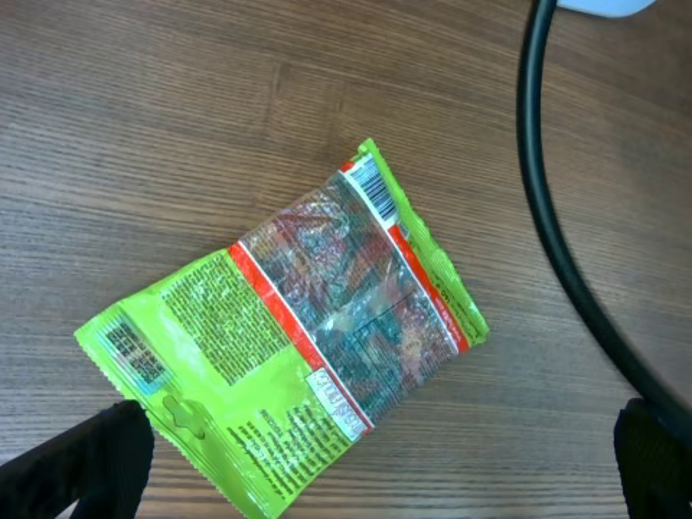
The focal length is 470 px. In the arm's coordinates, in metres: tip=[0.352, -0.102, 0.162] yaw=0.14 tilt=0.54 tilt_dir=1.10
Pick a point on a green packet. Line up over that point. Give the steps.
Green packet: pixel (280, 340)
Going straight down, the gripper lands at: (284, 318)
Gap right in the image ~ -0.002 m
Gap up in the image ~ -0.012 m
Image right, in the arm's axes = (cos(yaw), sin(yaw)) = (cos(0.14), sin(0.14)) = (0.990, 0.140)
Image up, in the arm's axes = (-sin(yaw), cos(yaw)) = (-0.140, 0.990)
Move = gap right * image right + gap up * image up = -0.002 * (0.990, 0.140) + (-0.012) * (-0.140, 0.990) = (0.000, -0.012) m
Target = tip + move = (0.352, -0.102) + (0.000, -0.012) = (0.352, -0.114) m
Length of the move = sqrt(0.000**2 + (-0.012)**2) = 0.012 m
Lined up before moving (within 0.02 m)? 0.012 < 0.02, so yes
